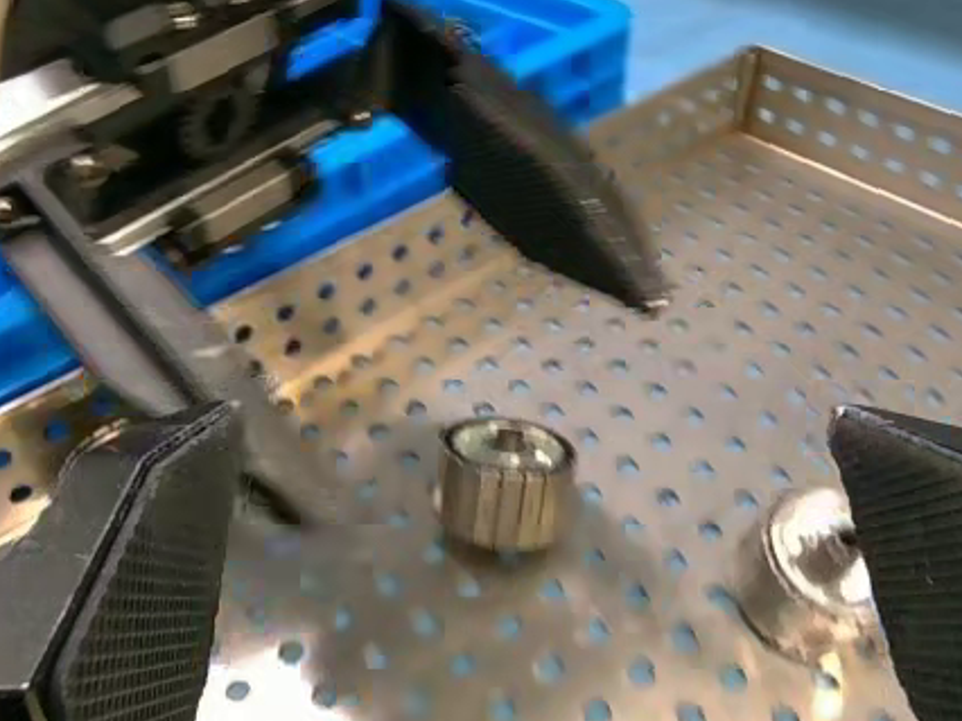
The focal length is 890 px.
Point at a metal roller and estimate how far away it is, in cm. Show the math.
Location: (506, 468)
Edges: (441, 484), (572, 484)
Size in pixels = 572 − 441 = 131 px
Actual size ≈ 3.2 cm
Distance from the camera = focal length × actual size / size in pixels = 890 × 3.2 / 131 = 21.7 cm
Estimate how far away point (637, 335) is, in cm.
28.8
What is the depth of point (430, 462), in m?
0.252
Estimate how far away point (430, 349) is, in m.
0.287
